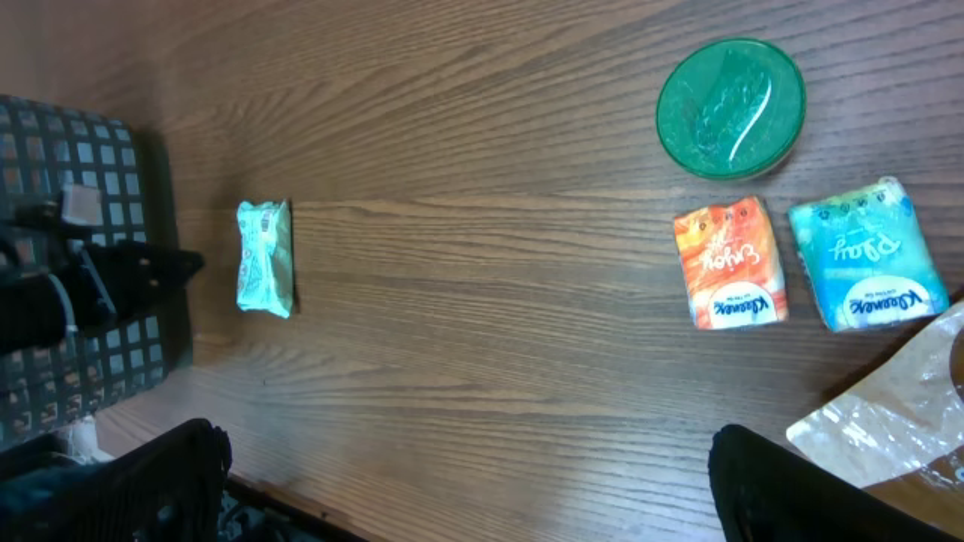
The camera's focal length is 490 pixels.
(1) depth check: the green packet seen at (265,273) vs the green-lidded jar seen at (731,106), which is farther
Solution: The green packet.
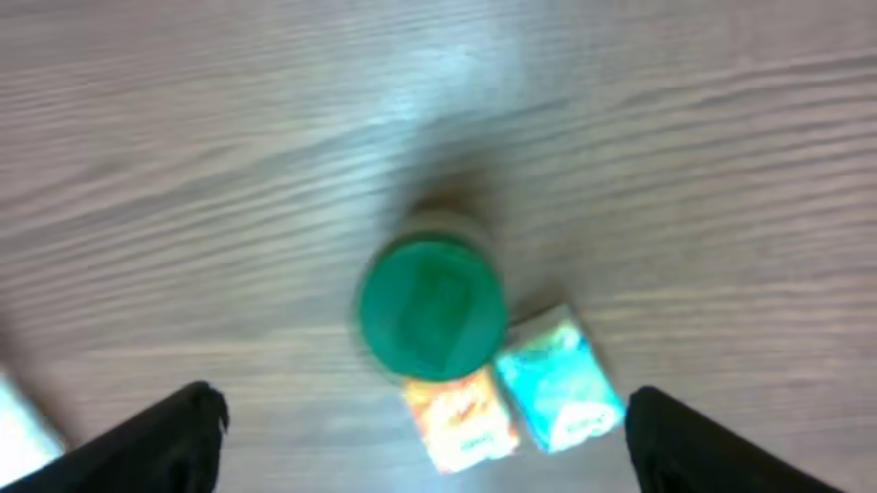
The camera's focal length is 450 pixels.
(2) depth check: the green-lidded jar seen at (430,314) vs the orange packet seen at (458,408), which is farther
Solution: The orange packet.
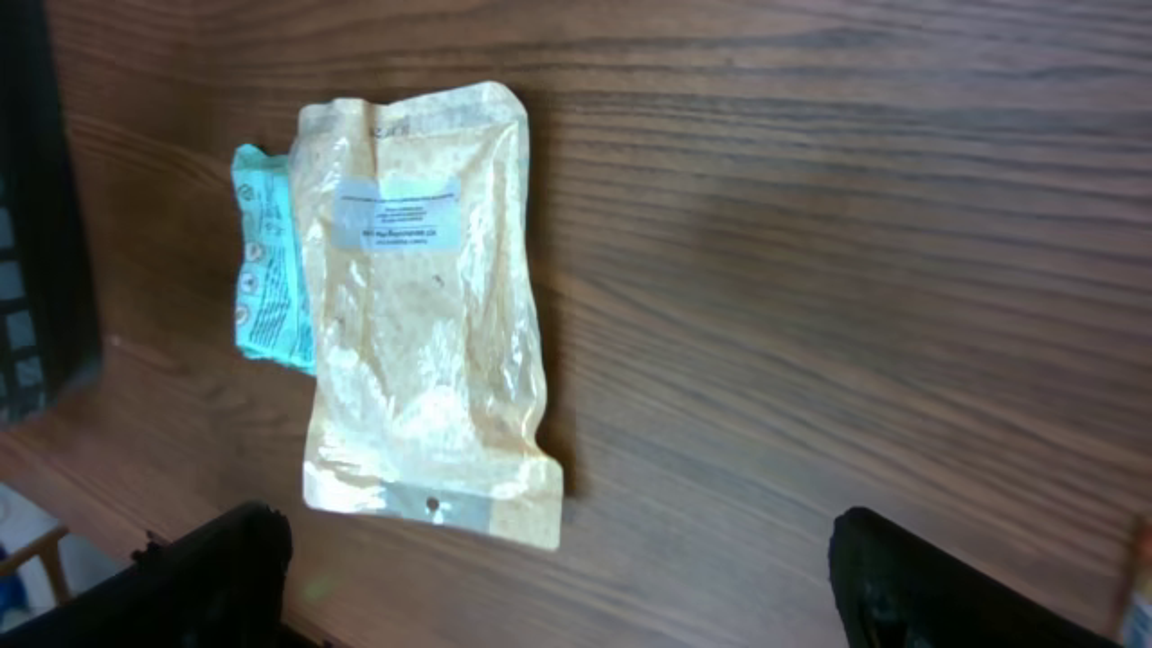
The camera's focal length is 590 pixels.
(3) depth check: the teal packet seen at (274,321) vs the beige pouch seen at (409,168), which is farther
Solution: The teal packet.
